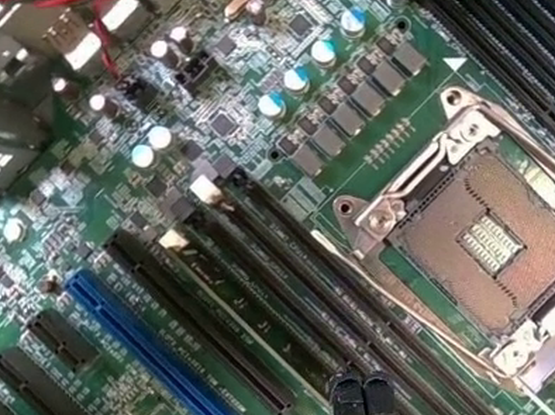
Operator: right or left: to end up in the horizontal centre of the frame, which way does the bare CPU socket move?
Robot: left
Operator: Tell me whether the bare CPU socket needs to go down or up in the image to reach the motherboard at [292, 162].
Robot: up
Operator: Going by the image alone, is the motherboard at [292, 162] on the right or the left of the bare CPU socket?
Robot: left
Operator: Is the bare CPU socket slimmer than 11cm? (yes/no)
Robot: yes
